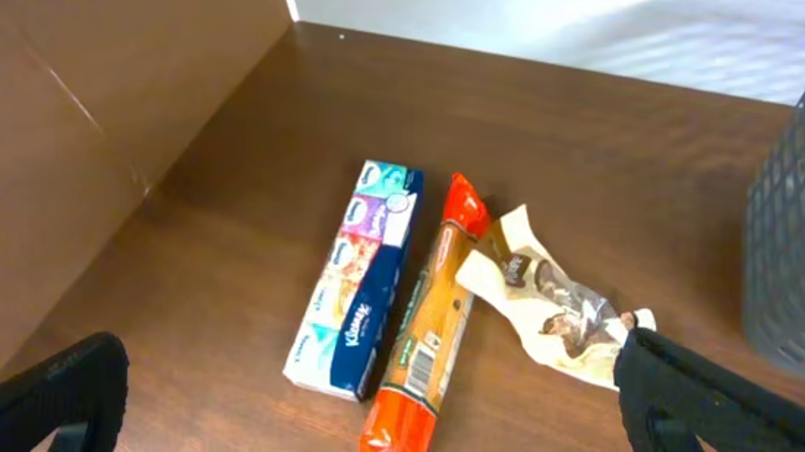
how far should the hand go to the side and up or down to be in front of the orange packet at pixel (406, 408)
In centimetres, please. Number only. Use signs: + is right and down.
=> (+1.5, +28.0)
Checking alignment with the beige snack packet at pixel (571, 328): does the arm go left or right?
=> right
Along the gripper's pointing direction, would the beige snack packet at pixel (571, 328) lie beyond a 40 centimeters advance? True or false?
=> False
